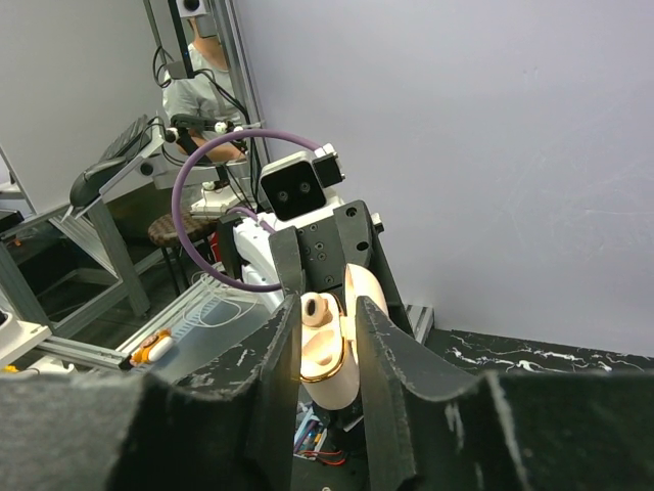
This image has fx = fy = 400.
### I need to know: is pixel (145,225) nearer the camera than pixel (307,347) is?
nope

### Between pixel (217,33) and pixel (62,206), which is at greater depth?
pixel (62,206)

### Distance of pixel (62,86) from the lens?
about 195 cm

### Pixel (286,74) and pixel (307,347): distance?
about 62 cm

